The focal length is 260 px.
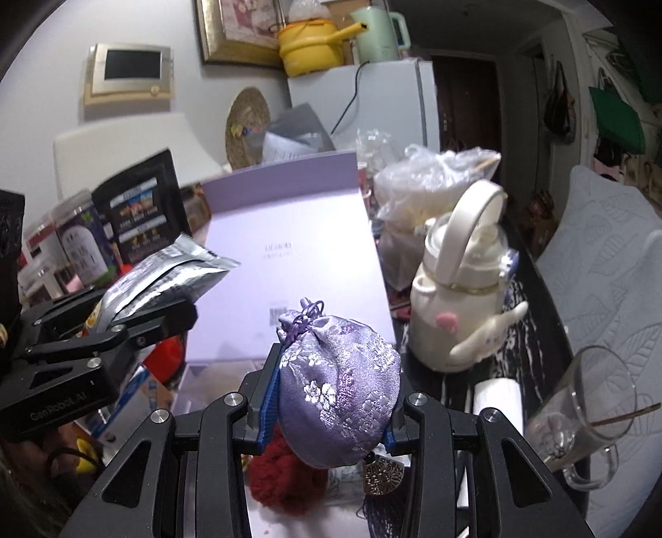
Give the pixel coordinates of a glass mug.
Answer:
(579, 414)

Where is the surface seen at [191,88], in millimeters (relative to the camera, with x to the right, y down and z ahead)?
(-352, -509, 452)

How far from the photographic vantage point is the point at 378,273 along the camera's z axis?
266 millimetres

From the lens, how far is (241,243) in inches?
12.25

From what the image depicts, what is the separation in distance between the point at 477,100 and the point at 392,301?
11.776ft

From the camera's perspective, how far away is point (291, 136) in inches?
16.57

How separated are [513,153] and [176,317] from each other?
11.899 ft

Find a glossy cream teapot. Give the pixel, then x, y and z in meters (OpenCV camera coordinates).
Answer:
(459, 306), at (0.112, 0.020, 0.191)

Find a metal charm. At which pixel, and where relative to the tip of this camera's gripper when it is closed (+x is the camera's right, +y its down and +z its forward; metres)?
(383, 476), offset (0.025, 0.052, -0.040)

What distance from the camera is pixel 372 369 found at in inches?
3.08

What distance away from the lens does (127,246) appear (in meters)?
0.281

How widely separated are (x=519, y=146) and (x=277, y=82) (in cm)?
294.2

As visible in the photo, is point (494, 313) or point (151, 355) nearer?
point (494, 313)

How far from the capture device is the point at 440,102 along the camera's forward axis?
8.174 ft

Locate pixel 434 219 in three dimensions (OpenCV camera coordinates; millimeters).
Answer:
(105, -60, 225)

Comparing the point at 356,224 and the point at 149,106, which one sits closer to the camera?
the point at 356,224

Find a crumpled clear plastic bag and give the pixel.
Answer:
(430,182)

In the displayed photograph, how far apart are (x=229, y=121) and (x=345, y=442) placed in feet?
1.806

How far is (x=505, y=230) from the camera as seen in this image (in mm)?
495

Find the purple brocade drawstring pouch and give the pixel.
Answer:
(337, 381)

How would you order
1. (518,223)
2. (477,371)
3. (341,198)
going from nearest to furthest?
(477,371)
(341,198)
(518,223)

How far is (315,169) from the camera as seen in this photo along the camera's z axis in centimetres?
31.7
